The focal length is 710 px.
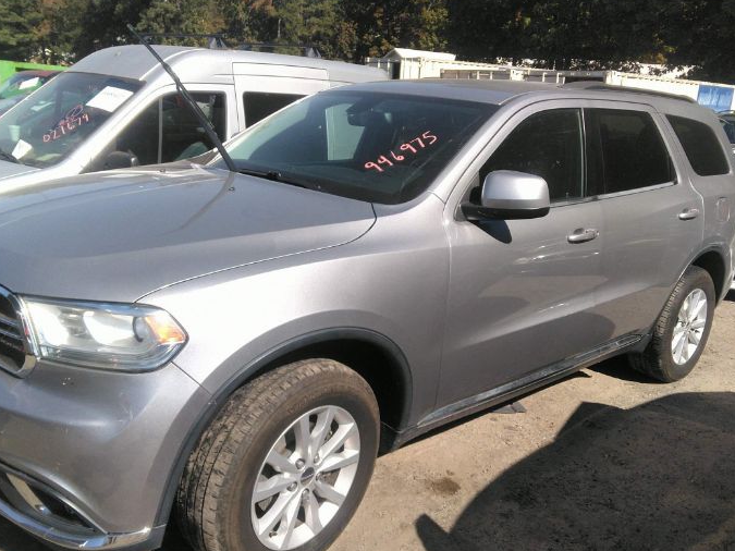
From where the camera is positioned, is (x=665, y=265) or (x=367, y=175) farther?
(x=665, y=265)

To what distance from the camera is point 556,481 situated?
138 inches

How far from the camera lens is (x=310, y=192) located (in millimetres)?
3000

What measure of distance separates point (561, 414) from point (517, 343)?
1186 millimetres

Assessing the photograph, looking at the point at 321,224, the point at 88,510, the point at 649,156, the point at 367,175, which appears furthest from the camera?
the point at 649,156

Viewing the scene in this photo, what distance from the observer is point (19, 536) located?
9.08ft

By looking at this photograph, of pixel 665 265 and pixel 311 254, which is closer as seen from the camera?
pixel 311 254

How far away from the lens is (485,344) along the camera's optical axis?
3.12 metres

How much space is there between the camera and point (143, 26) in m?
48.0

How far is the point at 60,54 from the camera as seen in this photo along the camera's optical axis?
206 feet

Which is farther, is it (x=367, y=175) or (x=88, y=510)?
(x=367, y=175)

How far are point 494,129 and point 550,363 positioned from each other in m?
1.24

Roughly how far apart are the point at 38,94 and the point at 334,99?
2955mm

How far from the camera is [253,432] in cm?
227

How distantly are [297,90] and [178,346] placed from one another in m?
4.41

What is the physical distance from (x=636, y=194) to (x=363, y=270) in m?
2.09

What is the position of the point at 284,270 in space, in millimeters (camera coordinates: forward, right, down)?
(2358, -276, -16)

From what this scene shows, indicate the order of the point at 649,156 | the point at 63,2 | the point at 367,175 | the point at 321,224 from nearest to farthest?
the point at 321,224 < the point at 367,175 < the point at 649,156 < the point at 63,2

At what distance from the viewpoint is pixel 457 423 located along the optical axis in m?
4.01

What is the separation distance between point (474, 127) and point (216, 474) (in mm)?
1889

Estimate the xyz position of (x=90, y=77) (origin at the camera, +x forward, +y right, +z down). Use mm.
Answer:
(5450, -2133, -1524)

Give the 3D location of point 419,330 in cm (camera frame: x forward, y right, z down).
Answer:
(279, 21, 22)

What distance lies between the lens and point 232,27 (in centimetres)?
6329
